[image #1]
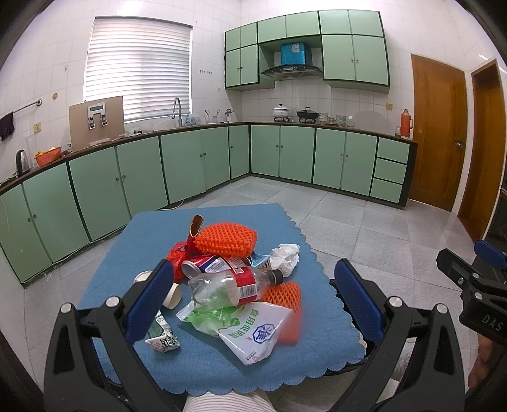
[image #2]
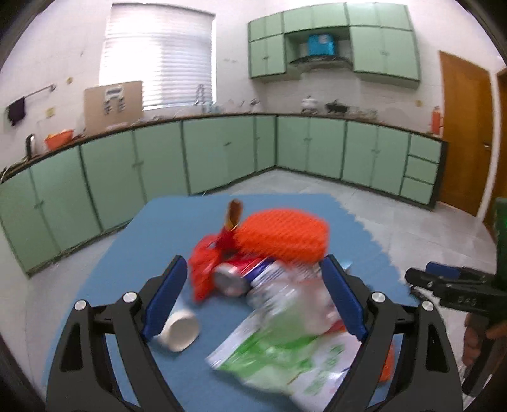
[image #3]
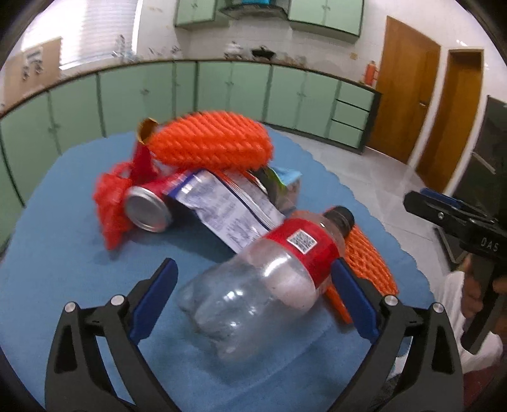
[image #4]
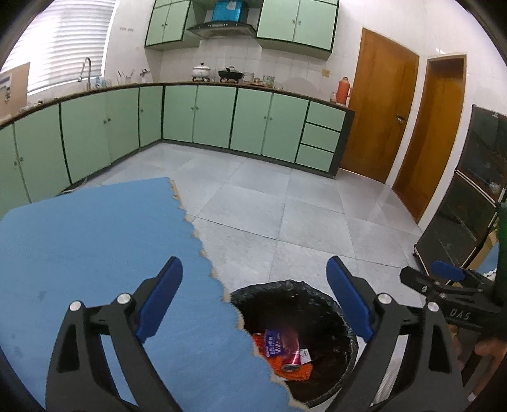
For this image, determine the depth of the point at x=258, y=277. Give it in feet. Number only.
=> 2.8
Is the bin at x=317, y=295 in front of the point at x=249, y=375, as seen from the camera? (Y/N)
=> N
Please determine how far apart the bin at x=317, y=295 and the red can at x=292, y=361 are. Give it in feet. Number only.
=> 0.7
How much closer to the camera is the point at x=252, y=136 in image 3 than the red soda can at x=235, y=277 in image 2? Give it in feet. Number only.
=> 0.2
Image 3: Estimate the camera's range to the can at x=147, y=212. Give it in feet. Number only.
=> 0.5
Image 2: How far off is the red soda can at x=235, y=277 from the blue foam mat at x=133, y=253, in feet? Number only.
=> 0.8
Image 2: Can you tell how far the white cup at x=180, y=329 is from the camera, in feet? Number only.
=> 0.6
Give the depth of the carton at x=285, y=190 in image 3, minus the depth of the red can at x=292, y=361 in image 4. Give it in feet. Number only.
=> -0.6
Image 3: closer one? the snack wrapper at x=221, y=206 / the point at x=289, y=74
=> snack wrapper at x=221, y=206
